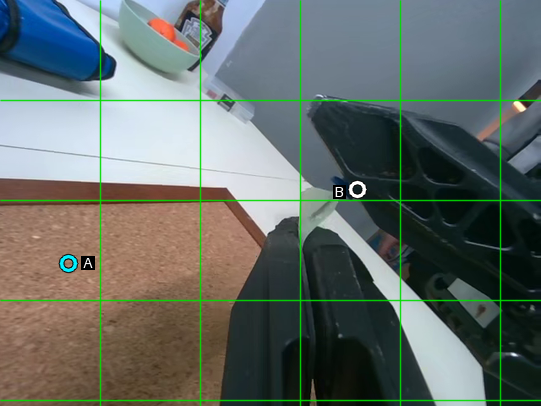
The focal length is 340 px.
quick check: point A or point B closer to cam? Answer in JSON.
{"result": "point B"}

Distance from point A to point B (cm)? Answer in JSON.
{"result_cm": 15.1}

